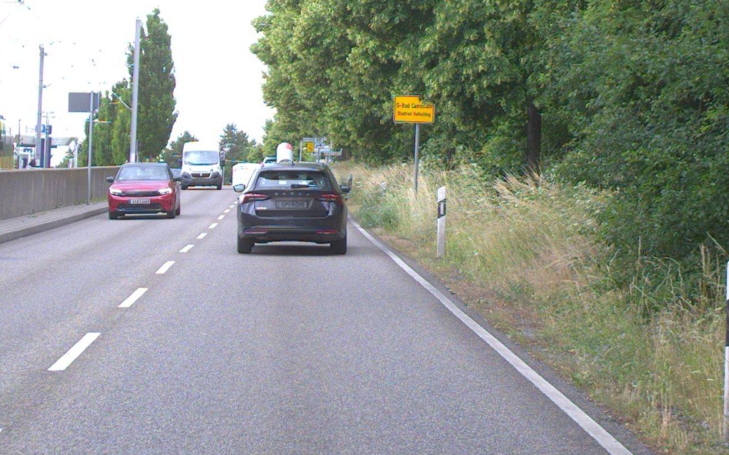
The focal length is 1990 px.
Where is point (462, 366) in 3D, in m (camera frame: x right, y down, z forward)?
(0.73, 1.04, 14.95)

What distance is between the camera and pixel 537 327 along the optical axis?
62.0 feet

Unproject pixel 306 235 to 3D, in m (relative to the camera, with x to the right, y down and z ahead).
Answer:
(-0.88, 0.13, 30.45)

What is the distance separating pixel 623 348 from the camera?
46.8 ft

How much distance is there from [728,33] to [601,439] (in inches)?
215

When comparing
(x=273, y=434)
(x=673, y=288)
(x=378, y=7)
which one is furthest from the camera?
(x=378, y=7)

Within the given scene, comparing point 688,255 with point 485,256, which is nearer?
point 688,255

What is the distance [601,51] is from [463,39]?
17.9 m

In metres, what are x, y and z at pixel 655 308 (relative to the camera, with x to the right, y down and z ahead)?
(2.23, 0.62, 15.27)

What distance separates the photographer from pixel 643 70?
16392 millimetres

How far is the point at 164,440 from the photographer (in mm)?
10794

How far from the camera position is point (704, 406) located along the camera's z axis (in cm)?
1297

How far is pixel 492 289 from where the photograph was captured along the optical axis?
23.8 meters

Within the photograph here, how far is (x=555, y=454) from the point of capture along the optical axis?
418 inches

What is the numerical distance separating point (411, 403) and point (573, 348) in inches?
158

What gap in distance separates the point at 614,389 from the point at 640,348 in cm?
84

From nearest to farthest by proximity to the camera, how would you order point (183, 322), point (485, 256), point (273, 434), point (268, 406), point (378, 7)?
point (273, 434) → point (268, 406) → point (183, 322) → point (485, 256) → point (378, 7)

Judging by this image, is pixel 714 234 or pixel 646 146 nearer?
pixel 714 234

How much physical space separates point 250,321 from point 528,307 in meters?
3.72

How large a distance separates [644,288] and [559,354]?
864mm

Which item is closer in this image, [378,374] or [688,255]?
[378,374]

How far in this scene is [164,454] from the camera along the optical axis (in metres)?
10.4

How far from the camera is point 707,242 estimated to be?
17.7 m
